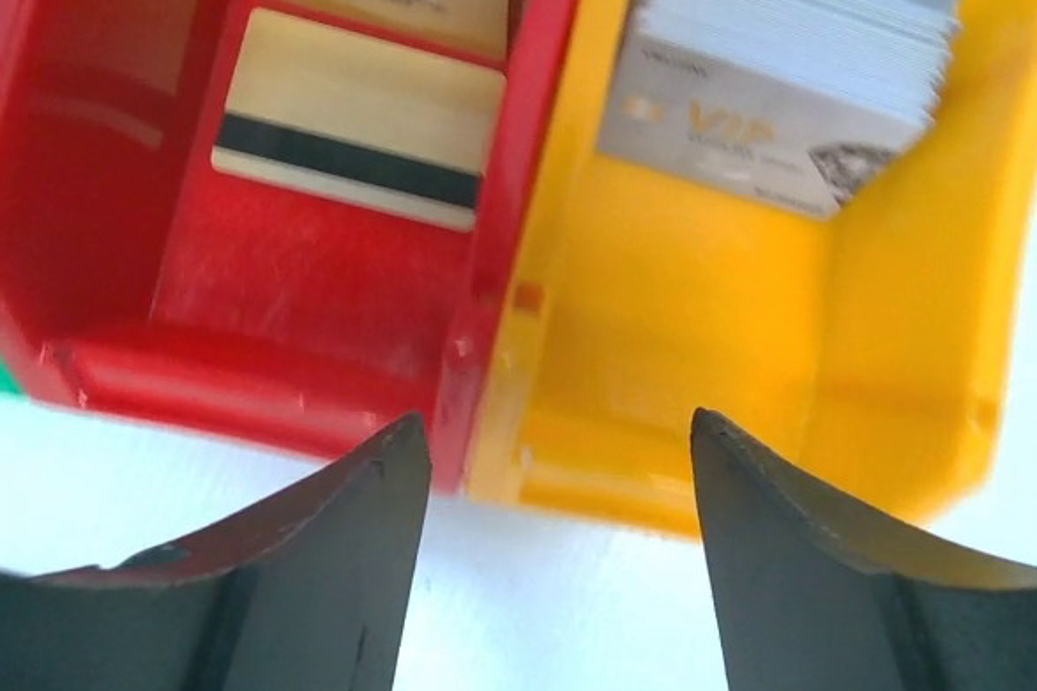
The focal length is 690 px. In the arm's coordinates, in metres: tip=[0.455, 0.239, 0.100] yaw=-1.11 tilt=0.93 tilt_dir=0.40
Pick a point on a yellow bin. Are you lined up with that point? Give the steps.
Yellow bin: at (845, 336)
Going straight down, the gripper lands at: (550, 414)
Error right in the picture ≈ 0.097 m
Error up in the picture ≈ 0.024 m
Picture right, in the arm's axes = (cos(yaw), sin(yaw)) = (cos(-1.11), sin(-1.11)) = (0.445, -0.896)
Picture up, in the arm's axes = (-sin(yaw), cos(yaw)) = (0.896, 0.445)
Move = error right × picture right + error up × picture up = 0.097 × (0.445, -0.896) + 0.024 × (0.896, 0.445) = (0.065, -0.076) m
New position = tip + move = (0.455, 0.239) + (0.065, -0.076) = (0.520, 0.163) m
Distance to move = √(0.065² + (-0.076)²) = 0.100 m
Lined up (within 0.02 m)? 0.100 ≥ 0.02, so no
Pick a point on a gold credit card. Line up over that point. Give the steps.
Gold credit card: at (347, 115)
Going straight down, the gripper lands at: (550, 414)
Error right in the picture ≈ -0.064 m
Error up in the picture ≈ 0.096 m
Picture right, in the arm's axes = (cos(yaw), sin(yaw)) = (cos(-1.11), sin(-1.11)) = (0.445, -0.896)
Picture up, in the arm's axes = (-sin(yaw), cos(yaw)) = (0.896, 0.445)
Move = error right × picture right + error up × picture up = -0.064 × (0.445, -0.896) + 0.096 × (0.896, 0.445) = (0.058, 0.100) m
New position = tip + move = (0.455, 0.239) + (0.058, 0.100) = (0.513, 0.339) m
Distance to move = √(0.058² + 0.100²) = 0.116 m
Lined up before the move (within 0.02 m)? 0.116 ≥ 0.02, so no
